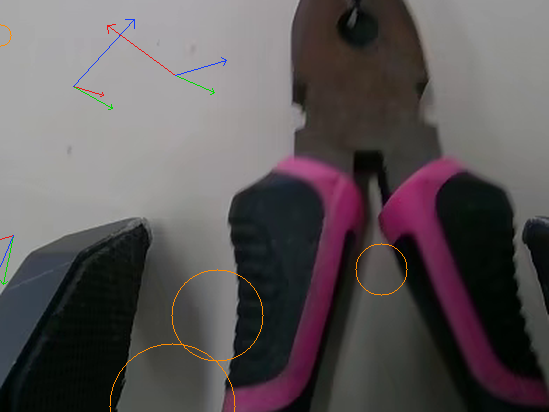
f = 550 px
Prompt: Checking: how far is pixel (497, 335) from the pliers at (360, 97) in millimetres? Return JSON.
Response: {"answer_mm": 48}

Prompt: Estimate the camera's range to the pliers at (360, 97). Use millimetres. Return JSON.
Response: {"answer_mm": 101}

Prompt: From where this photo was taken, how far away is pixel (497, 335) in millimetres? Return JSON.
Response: {"answer_mm": 81}

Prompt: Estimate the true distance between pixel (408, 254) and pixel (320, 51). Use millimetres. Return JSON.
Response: {"answer_mm": 44}

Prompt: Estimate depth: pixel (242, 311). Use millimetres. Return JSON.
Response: {"answer_mm": 86}

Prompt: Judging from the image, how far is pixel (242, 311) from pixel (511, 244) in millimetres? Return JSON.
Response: {"answer_mm": 45}

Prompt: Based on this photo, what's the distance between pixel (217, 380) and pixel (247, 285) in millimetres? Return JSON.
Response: {"answer_mm": 20}

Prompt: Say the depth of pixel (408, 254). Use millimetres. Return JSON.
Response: {"answer_mm": 90}

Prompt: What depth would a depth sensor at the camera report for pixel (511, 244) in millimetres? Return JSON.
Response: {"answer_mm": 88}

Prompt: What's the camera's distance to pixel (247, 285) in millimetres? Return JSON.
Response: {"answer_mm": 87}

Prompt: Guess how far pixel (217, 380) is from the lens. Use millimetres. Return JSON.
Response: {"answer_mm": 95}

